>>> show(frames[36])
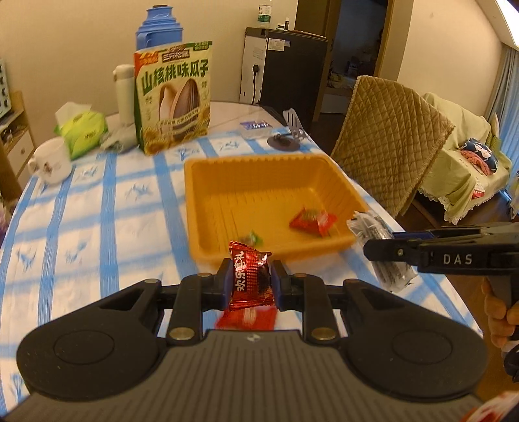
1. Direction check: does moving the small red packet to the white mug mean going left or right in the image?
Left.
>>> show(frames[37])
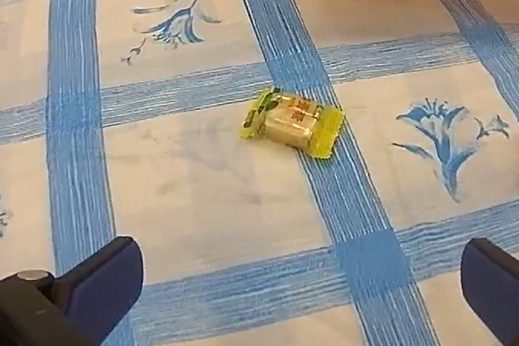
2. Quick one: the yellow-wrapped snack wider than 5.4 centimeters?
No.
